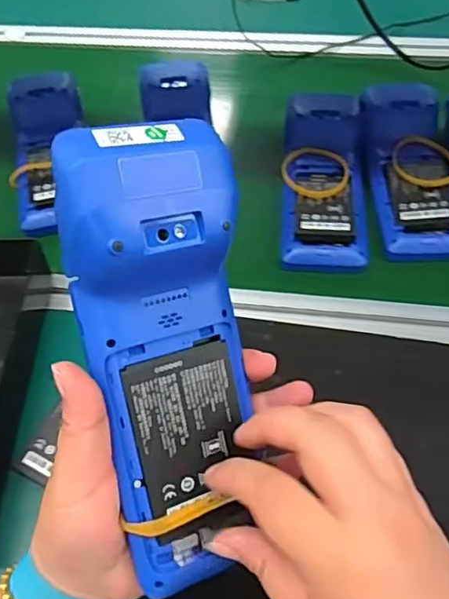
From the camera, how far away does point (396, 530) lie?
0.787 feet

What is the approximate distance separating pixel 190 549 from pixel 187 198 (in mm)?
176

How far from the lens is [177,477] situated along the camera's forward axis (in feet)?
0.929

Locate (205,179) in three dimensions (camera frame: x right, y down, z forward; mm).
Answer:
(-9, -54, 260)

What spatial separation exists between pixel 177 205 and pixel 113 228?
31 millimetres

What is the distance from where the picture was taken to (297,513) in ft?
0.790

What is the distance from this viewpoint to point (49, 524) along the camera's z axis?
26.9 centimetres

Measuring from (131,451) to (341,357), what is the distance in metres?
0.248

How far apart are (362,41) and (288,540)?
2.324 feet

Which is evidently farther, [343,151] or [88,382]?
[343,151]

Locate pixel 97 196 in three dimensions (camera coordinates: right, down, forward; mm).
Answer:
(-53, -43, 239)

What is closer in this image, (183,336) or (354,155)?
(183,336)

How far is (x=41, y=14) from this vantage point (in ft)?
3.716

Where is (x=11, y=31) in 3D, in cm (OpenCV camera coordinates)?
(-30.7, -38.7, 82.9)

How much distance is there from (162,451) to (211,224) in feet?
0.369

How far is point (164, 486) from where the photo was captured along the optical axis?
280 millimetres

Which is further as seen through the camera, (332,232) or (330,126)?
(330,126)

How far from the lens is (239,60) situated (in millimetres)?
760

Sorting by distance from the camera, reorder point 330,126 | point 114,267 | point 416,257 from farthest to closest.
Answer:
1. point 330,126
2. point 416,257
3. point 114,267

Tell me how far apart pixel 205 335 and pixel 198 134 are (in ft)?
0.322

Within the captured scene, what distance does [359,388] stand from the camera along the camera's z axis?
0.461m

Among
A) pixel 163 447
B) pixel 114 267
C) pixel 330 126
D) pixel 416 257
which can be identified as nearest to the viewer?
pixel 114 267

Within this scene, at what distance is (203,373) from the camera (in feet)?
0.956
